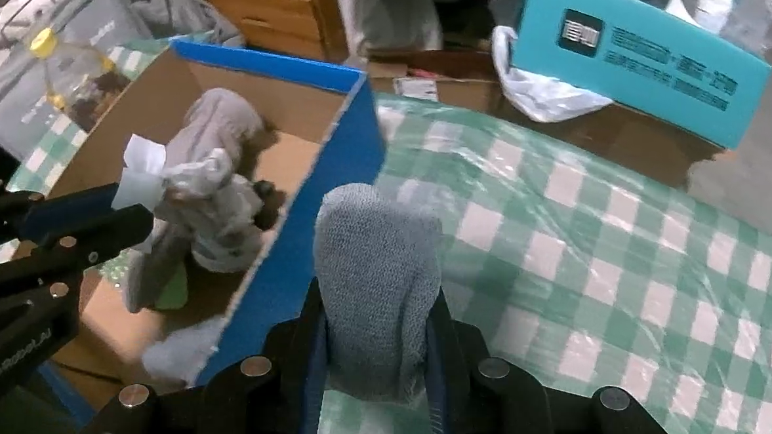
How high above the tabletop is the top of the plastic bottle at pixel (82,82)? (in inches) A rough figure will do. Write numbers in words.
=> six inches
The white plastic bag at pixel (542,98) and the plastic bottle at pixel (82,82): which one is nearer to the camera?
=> the plastic bottle
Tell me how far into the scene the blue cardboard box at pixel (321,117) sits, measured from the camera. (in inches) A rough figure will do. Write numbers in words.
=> fourteen inches
